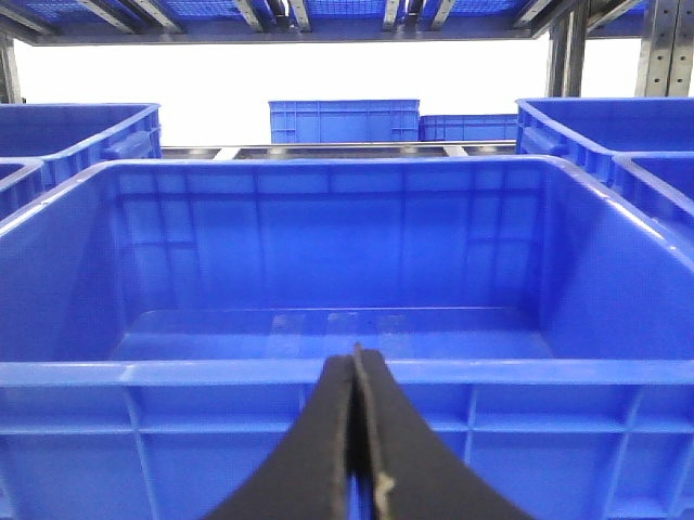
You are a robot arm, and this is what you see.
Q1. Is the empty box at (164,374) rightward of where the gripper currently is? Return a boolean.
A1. False

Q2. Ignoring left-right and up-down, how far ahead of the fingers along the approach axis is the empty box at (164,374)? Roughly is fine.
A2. Only counting the approach direction, the empty box at (164,374) is forward of the fingertip plane by 0.08 m.

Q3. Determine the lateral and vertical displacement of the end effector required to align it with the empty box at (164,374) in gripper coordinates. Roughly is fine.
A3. Aligning the claw with the empty box at (164,374) in the end effector's frame takes 0.07 m to the left and 0.05 m down.

